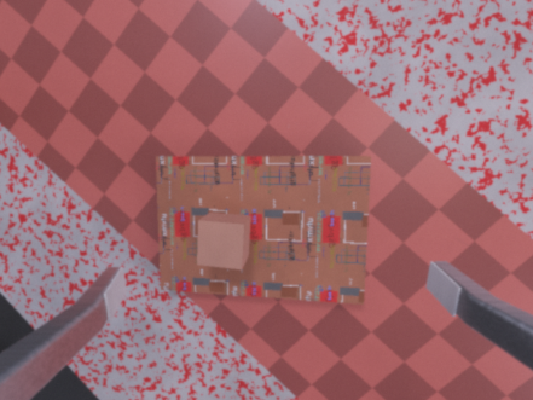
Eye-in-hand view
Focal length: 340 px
How far is the block laterally from where the fingertips are, in millimetres?
left 22 mm
If I'm looking through this camera, how far away is the block, in millimetres?
260 mm
how far is the book in front of gripper along the direction its pointing
(in millimetres)
173 mm
How far ahead along the tool axis is the spot at (283,235) from the TCP, in millimetres?
171 mm
